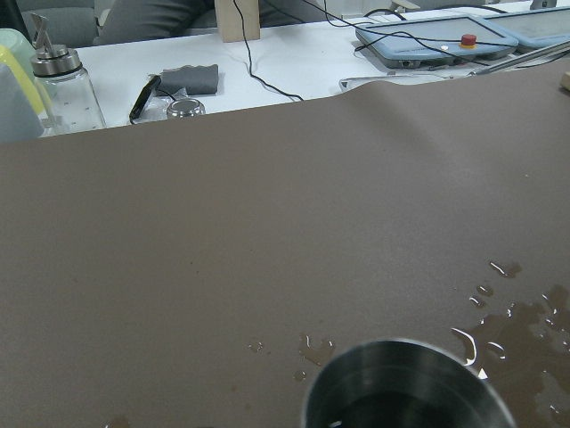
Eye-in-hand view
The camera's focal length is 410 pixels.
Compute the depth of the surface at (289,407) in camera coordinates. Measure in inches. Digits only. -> 8.4
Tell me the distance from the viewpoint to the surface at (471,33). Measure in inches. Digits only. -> 35.8
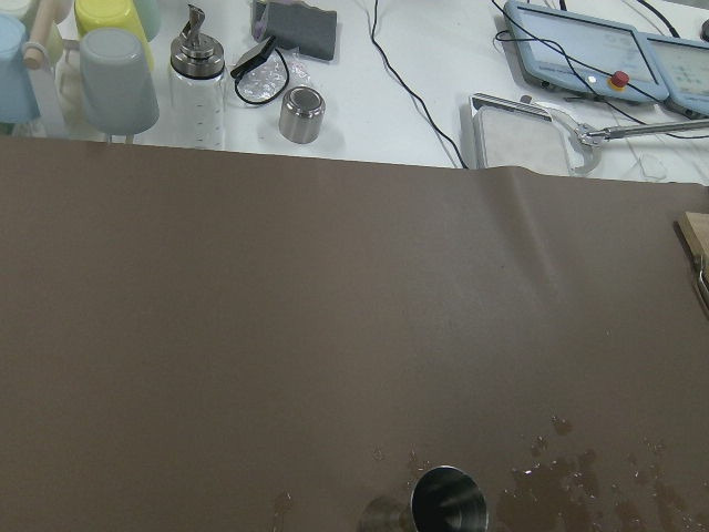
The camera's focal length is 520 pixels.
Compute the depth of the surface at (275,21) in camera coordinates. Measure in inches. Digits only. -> 31.3
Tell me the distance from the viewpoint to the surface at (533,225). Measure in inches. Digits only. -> 23.0
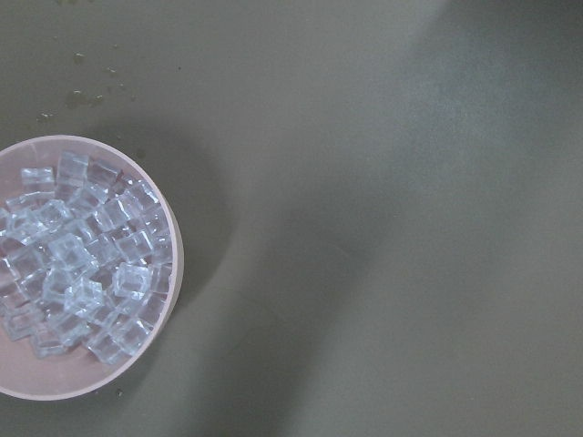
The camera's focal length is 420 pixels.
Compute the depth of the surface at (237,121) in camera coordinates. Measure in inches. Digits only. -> 16.5
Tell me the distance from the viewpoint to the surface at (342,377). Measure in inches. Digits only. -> 14.9
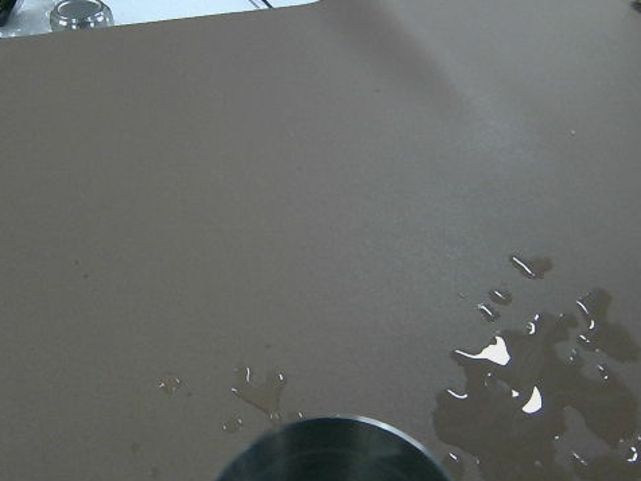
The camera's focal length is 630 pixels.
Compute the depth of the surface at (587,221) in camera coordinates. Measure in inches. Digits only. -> 13.0
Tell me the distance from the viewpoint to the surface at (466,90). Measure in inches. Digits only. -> 16.4
